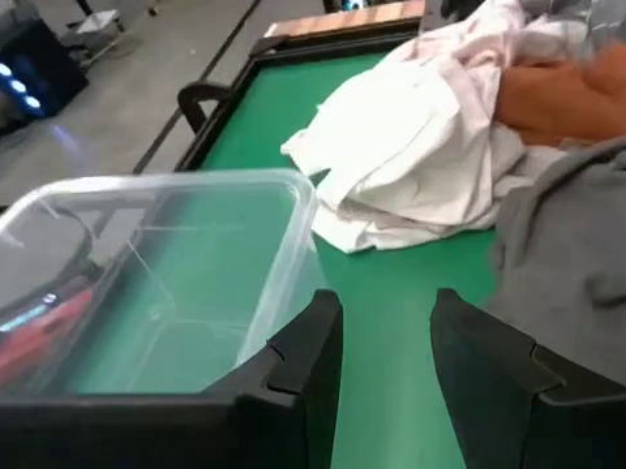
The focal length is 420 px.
(1) What is the depth value of the white towel near (414, 145) (centimeters)? Reply in plain English.
Solution: 38.3 cm from the camera.
(2) Is pixel (350, 413) farther from the camera than pixel (521, 435)? Reply YES or NO.
Solution: YES
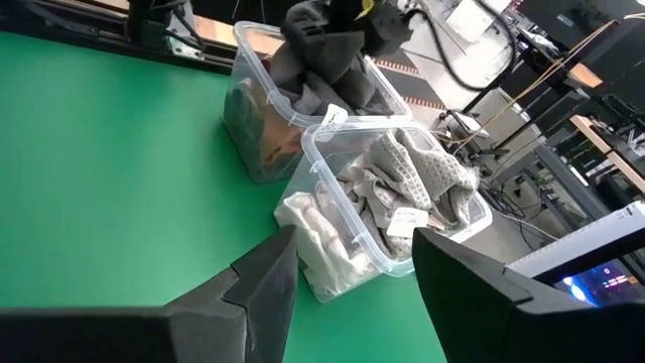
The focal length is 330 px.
(3) What is the depth value of pixel (610, 52) (centimeters)? Reply in plain English.
Solution: 232.1 cm from the camera.
(4) Is pixel (314, 273) farther from the camera than pixel (513, 170)? Reply YES or NO.
Solution: NO
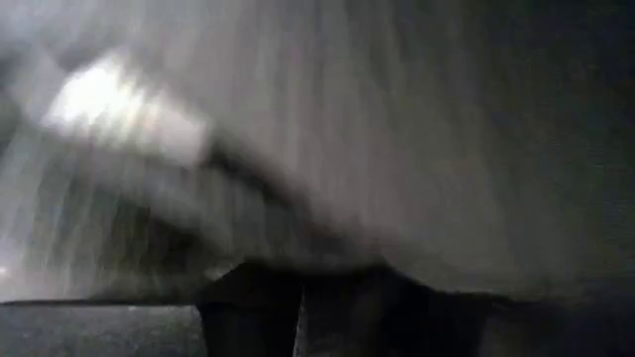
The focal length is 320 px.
(5) What is the depth value of pixel (471, 317) (centimeters)? Reply in plain English.
Solution: 6.3 cm from the camera.
(6) Is pixel (236, 332) farther from the camera than pixel (160, 224)? Reply YES or NO.
Solution: NO
